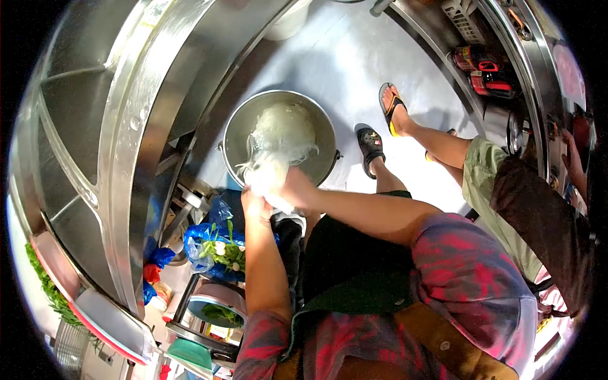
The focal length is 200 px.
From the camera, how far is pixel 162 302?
4.400 ft

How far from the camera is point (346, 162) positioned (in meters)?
0.924

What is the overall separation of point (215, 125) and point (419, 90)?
1.034 meters

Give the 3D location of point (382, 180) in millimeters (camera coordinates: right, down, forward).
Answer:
(310, -52, 755)

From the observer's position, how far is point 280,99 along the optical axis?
0.702 m

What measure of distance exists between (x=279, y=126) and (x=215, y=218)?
1.396 ft

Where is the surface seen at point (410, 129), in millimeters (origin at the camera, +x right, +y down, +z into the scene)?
(440, -273, 711)

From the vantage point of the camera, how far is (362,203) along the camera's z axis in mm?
332

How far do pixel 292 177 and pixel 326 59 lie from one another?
64.5cm

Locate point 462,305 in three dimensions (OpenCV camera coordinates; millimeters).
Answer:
(139, 101, 109)

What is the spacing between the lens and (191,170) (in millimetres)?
881

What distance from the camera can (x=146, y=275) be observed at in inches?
17.68

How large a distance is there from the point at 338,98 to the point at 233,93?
500 millimetres

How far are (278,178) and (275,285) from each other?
0.711ft

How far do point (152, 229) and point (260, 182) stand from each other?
0.435 meters

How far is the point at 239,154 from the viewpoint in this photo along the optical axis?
0.691 meters

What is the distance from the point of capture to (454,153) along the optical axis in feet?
1.563

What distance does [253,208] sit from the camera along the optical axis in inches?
15.56
